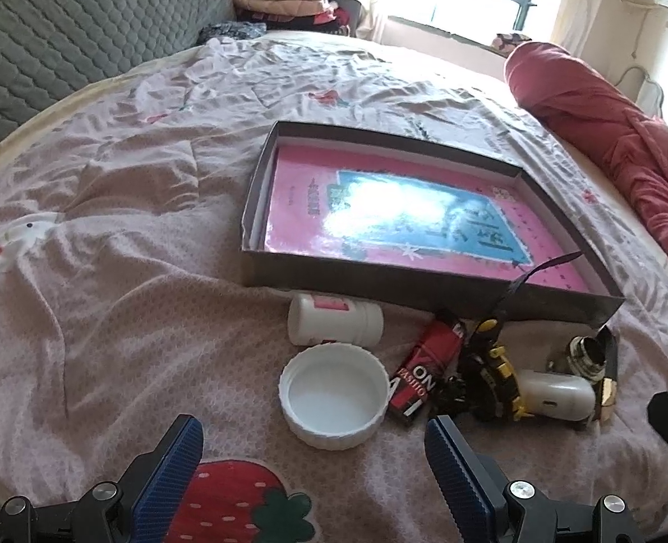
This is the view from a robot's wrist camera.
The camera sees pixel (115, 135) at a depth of 0.35 m.
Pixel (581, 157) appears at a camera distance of 0.79 m.
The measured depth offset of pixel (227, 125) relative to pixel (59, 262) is 0.20 m.
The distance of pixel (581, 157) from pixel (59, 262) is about 1.15 m.
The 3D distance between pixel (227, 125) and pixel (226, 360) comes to 0.32 m.
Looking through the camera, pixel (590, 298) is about 0.21 m away.
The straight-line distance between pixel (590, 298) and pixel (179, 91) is 0.62 m.
